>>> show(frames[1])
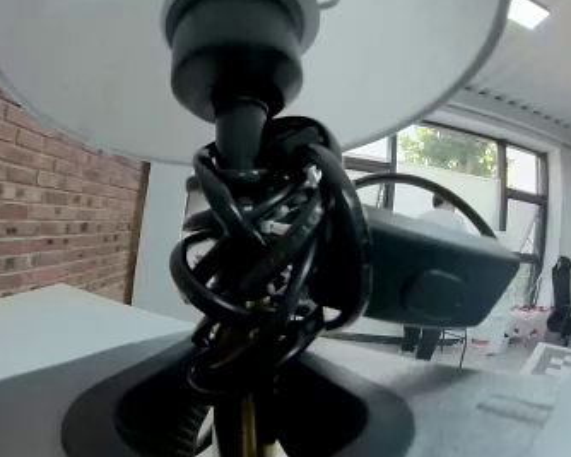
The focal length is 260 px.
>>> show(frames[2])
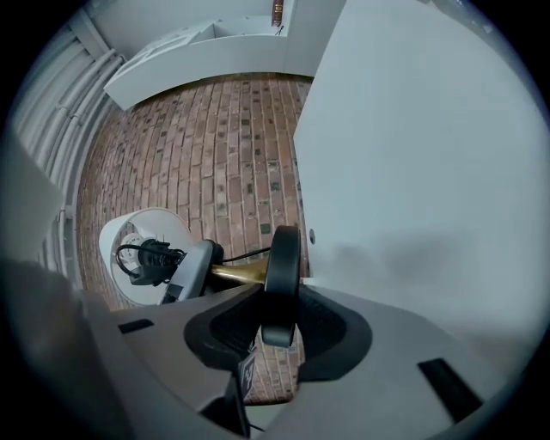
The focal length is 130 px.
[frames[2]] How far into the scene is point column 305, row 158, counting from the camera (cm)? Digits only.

47.4

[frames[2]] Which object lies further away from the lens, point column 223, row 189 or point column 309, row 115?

point column 223, row 189

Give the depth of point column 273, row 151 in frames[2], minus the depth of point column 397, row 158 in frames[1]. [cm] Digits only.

-254.1

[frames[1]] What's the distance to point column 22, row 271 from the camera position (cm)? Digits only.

60.5

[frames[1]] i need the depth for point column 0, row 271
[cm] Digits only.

51.0

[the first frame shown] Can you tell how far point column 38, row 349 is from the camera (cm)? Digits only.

40.9

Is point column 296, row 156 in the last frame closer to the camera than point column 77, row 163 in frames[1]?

Yep

